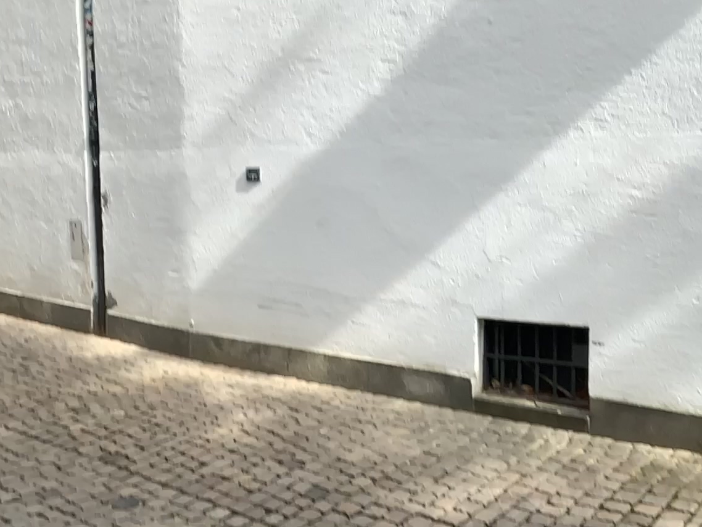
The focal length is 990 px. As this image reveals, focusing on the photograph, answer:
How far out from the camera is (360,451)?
4.94m

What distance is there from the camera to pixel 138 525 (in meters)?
4.07

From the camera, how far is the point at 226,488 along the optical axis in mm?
4514

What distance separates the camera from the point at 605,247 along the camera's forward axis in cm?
471

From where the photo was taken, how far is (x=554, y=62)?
15.7 ft

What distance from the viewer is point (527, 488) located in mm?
4395

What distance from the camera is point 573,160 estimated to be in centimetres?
477

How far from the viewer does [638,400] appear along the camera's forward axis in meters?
4.68

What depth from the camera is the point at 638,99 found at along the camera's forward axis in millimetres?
4559
